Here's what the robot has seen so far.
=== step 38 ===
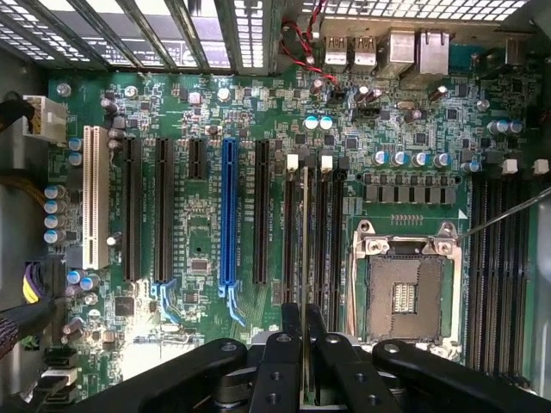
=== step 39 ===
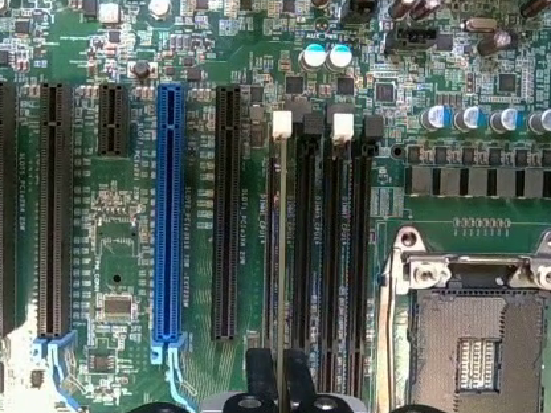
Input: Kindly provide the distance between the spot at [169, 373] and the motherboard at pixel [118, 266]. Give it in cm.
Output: 4cm or so.
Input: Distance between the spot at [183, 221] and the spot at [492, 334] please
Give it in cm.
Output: That's roughly 12cm.
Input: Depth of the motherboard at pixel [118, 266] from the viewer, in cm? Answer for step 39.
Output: 19cm, roughly.
